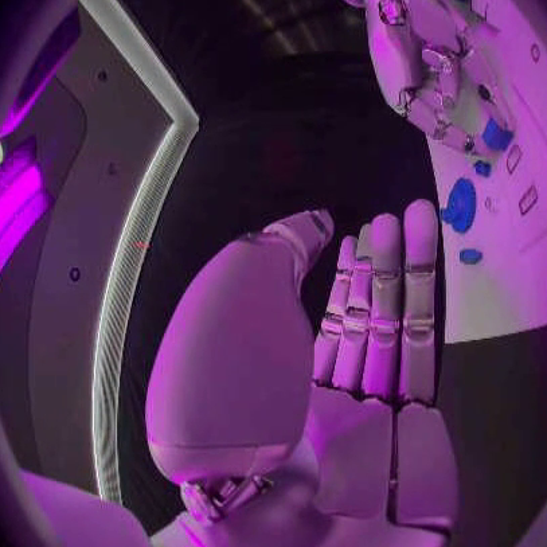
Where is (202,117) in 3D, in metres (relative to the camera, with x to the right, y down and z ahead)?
(-0.709, -1.177, 1.439)

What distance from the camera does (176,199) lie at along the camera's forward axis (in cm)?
119.6

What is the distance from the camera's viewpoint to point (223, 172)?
104.2 centimetres

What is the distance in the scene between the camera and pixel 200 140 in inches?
51.15

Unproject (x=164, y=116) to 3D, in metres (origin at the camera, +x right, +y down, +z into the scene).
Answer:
(-1.007, -1.112, 1.253)

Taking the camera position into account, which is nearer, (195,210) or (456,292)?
(456,292)

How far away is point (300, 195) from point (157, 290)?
0.969m

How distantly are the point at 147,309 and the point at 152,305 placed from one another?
2.77 inches

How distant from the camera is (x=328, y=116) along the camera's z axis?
833 millimetres

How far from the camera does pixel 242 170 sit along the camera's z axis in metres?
0.978

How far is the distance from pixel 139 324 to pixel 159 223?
59.8cm

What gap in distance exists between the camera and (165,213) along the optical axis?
121.5 cm

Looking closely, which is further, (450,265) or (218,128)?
(218,128)

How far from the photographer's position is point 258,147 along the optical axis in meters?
0.977

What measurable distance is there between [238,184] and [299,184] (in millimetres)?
355

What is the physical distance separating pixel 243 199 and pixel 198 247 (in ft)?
1.080

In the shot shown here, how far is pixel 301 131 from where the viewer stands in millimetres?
880

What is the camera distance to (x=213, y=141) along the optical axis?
120.7cm

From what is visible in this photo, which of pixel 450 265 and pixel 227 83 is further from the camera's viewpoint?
pixel 227 83

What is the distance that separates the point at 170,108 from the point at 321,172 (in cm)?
154.4

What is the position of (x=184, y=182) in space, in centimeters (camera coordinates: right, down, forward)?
(-66.7, -53.8, 121.5)
